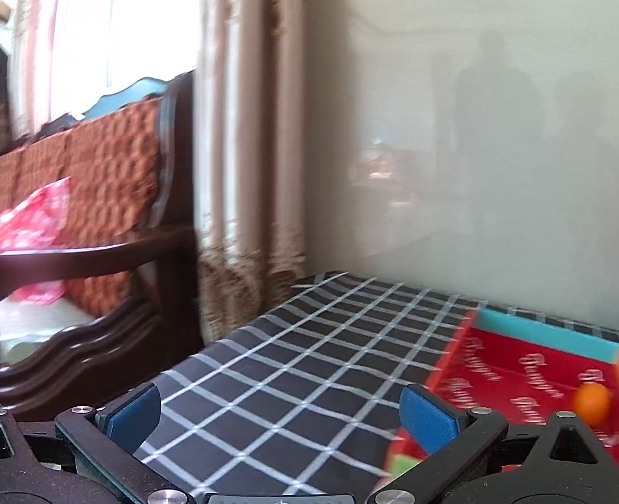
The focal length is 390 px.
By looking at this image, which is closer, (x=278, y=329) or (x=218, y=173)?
(x=278, y=329)

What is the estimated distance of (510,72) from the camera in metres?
0.490

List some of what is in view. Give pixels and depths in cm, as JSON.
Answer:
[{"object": "red cardboard tray", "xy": [536, 346], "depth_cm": 32.2}, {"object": "wooden sofa", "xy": [38, 257], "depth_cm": 42.9}]

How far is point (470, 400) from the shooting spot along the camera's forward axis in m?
0.295

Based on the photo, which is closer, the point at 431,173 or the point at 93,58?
the point at 431,173

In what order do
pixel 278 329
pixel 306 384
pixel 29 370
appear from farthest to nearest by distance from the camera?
1. pixel 29 370
2. pixel 278 329
3. pixel 306 384

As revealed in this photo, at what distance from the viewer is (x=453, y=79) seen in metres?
0.539

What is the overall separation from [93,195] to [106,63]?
27.50 inches

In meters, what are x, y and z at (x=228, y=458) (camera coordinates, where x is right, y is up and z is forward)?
(-0.053, -0.136, 0.228)

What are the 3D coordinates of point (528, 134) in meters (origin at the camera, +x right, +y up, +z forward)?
(0.329, 0.183, 0.495)

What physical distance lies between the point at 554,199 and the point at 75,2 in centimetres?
190.2

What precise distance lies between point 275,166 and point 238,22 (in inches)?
9.90

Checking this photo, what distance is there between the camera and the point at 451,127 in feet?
1.830

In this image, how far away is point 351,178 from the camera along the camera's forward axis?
66.0 centimetres

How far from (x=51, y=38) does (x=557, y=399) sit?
2065 millimetres

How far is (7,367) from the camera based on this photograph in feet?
1.472

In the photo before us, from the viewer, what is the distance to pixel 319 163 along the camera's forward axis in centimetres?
68.7

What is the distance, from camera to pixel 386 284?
60.2 centimetres
